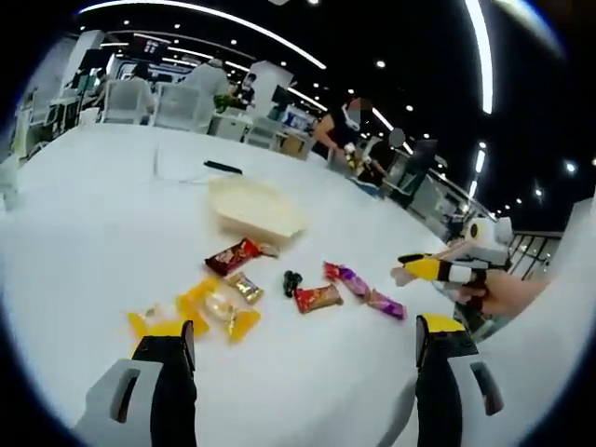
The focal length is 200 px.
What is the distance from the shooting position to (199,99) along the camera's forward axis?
1.21 m

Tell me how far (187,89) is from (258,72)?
4421 mm

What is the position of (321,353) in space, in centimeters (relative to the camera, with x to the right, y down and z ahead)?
(2.3, 14.2, 19.3)

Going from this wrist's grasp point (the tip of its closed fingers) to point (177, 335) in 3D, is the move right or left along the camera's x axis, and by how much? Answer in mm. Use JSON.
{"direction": "left", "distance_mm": 59}

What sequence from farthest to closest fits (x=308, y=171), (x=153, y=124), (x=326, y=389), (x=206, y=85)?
(x=206, y=85) → (x=153, y=124) → (x=308, y=171) → (x=326, y=389)

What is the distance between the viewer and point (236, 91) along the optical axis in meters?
3.03

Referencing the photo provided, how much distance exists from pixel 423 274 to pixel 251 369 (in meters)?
0.23

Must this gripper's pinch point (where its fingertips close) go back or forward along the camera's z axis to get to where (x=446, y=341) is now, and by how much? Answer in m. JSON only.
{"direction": "back", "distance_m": 0.065}

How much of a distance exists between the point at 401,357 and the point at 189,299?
0.969ft

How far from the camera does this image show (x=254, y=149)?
972mm

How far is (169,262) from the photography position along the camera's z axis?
0.20m

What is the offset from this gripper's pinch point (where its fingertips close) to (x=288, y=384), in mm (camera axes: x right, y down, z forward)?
(-10, 98, 22)

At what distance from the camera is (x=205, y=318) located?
0.529 ft

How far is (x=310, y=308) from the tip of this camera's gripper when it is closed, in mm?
128

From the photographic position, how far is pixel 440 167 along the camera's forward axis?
4106 millimetres

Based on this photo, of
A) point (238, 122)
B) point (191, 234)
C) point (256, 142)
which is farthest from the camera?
point (256, 142)

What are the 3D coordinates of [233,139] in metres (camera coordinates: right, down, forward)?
(-0.967, -1.267, 2.489)

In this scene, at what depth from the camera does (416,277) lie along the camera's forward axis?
0.744 ft

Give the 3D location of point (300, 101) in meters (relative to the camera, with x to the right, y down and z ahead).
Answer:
(-0.032, -3.511, 4.645)

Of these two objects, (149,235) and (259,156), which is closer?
(149,235)

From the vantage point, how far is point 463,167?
360.2 centimetres

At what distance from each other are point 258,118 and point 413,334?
3.04 metres

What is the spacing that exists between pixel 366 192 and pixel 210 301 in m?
1.36

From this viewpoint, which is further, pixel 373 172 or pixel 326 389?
pixel 373 172

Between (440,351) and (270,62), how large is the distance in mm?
6167

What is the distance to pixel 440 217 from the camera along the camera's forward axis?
4178 millimetres

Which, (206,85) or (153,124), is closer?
(153,124)
